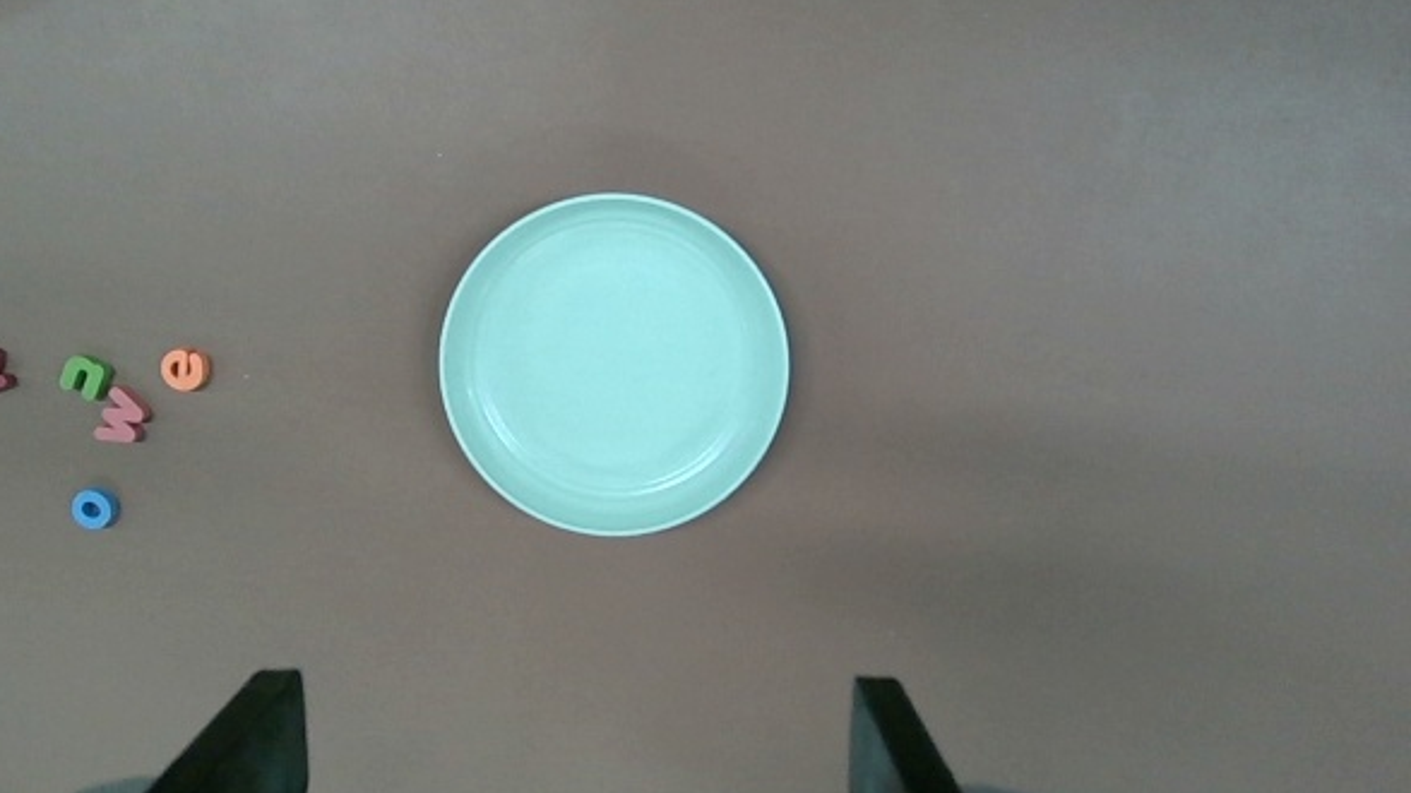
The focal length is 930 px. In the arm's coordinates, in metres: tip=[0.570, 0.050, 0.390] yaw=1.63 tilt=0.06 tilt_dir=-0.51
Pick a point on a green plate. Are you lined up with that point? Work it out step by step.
Green plate: pixel (618, 364)
Going straight down, the gripper lands at: (643, 352)
Offset right in the picture ≈ -0.014 m
Offset up in the picture ≈ -0.007 m
Picture right, in the arm's axes = (cos(yaw), sin(yaw)) = (cos(1.63), sin(1.63)) = (-0.059, 0.998)
Picture up, in the arm's axes = (-sin(yaw), cos(yaw)) = (-0.998, -0.059)
Move = offset right * picture right + offset up * picture up = -0.014 * (-0.059, 0.998) + (-0.007) * (-0.998, -0.059) = (0.008, -0.014) m
Goal = tip + move = (0.570, 0.050) + (0.008, -0.014) = (0.578, 0.036) m
Distance to move = sqrt(0.008^2 + (-0.014)^2) = 0.016 m
Lined up (within 0.02 m)? 0.016 < 0.02, so yes
